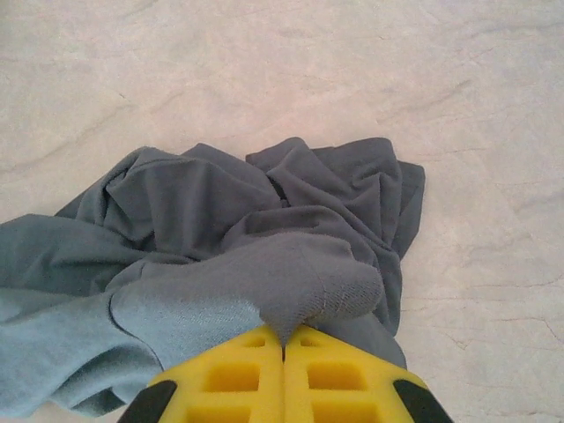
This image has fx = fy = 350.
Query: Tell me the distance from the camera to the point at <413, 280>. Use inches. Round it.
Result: It's about 11 in away.
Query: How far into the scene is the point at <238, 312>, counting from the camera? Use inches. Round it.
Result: I'd estimate 4 in.
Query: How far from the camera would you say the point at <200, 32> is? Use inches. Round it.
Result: Its depth is about 15 in.
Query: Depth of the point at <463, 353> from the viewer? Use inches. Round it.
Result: It's roughly 10 in from the lens.
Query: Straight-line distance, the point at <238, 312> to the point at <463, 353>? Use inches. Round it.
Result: That's roughly 9 in.
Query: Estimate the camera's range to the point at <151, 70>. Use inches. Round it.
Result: Roughly 15 in from the viewpoint.
